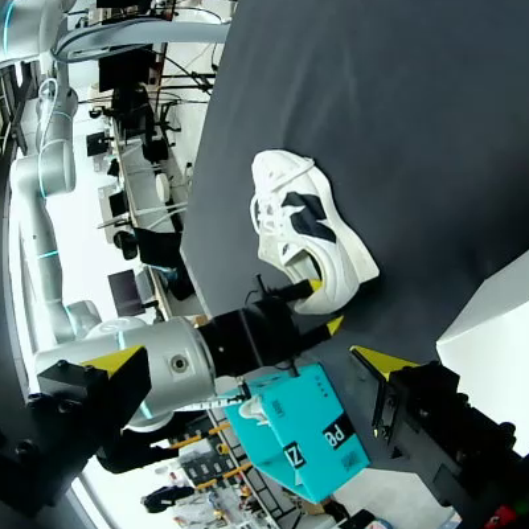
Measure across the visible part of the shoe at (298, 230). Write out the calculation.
Real span ≈ 13.1 cm
Endpoints: (258, 255), (334, 210)
Span in pixels = √((334 - 258)² + (255 - 210)²) = 88 px
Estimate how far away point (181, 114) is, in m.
3.059
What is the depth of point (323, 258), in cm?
35.3
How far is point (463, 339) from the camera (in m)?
0.138
